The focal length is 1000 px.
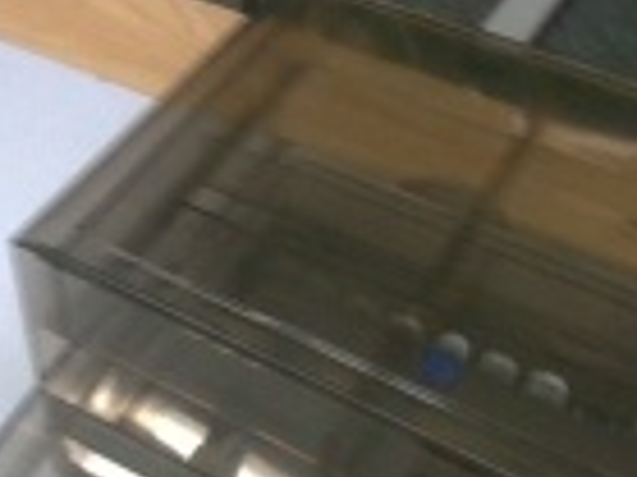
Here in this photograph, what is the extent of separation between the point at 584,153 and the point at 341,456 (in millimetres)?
117

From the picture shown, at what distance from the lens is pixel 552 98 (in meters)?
0.286

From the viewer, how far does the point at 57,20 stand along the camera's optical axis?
0.486m

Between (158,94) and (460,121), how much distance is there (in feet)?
0.640

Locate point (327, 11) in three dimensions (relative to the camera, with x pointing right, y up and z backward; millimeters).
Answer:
(1, 65, -300)

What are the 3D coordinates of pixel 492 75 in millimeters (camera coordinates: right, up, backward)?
(46, 44, -290)

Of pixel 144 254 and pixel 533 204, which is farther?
pixel 533 204

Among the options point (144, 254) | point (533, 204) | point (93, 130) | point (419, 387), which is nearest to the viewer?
point (419, 387)

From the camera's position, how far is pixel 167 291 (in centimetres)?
21.4

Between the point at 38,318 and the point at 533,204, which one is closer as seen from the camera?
the point at 38,318

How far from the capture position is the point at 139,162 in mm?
246

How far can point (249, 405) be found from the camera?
219mm

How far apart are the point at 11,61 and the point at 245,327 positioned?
0.269 meters

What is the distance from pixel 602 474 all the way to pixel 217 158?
125mm

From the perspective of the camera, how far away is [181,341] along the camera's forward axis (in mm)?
216

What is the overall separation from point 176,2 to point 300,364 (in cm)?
33.8

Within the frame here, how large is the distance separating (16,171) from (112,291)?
18.7 centimetres

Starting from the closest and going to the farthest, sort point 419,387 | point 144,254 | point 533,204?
1. point 419,387
2. point 144,254
3. point 533,204

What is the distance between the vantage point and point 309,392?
0.679 feet

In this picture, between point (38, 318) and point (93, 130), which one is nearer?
point (38, 318)

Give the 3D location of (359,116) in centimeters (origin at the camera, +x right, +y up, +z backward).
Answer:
(1.1, 3.4, -29.3)

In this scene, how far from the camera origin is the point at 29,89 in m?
0.419

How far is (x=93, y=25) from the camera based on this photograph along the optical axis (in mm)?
484
